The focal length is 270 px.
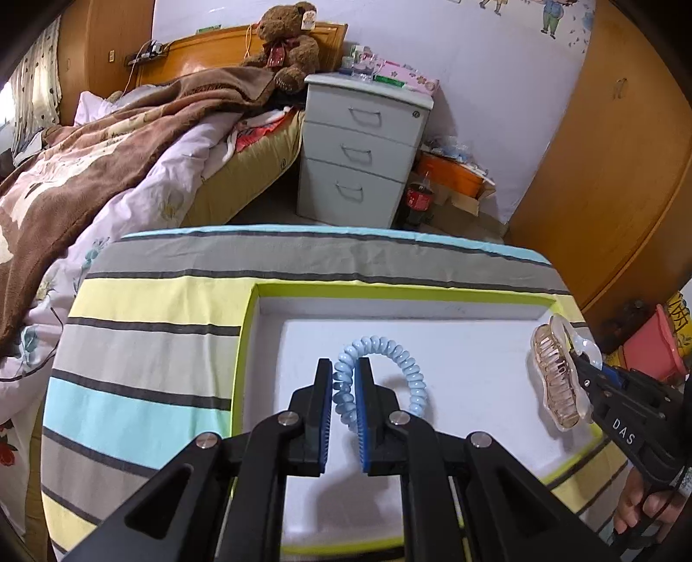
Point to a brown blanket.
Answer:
(108, 143)

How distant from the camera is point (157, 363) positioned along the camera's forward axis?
0.14 metres

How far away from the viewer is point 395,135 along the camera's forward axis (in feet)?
2.31

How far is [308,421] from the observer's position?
7.5 cm

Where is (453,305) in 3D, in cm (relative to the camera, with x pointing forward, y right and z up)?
(19.5, 8.7, -0.6)

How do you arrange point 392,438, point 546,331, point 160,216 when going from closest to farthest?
1. point 392,438
2. point 546,331
3. point 160,216

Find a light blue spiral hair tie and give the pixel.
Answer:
(411, 368)

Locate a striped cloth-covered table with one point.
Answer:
(143, 303)

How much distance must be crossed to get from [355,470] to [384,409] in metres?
0.08

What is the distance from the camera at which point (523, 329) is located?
215 millimetres

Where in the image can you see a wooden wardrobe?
[614, 173]

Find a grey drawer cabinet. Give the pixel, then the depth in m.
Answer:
(359,147), 0.768 m

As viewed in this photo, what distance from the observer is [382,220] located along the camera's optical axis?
3.199ft

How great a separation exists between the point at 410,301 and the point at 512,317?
11.8 centimetres

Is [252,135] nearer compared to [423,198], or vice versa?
[252,135]

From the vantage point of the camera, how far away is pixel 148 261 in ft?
0.64

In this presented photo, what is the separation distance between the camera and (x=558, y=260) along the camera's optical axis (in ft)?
2.28

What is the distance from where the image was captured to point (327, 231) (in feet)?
0.81

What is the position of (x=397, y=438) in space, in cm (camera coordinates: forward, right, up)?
(7.0, 1.6, -4.2)

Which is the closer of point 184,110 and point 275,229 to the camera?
point 275,229

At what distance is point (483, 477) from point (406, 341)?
0.14 m

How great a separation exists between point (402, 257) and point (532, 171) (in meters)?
1.29
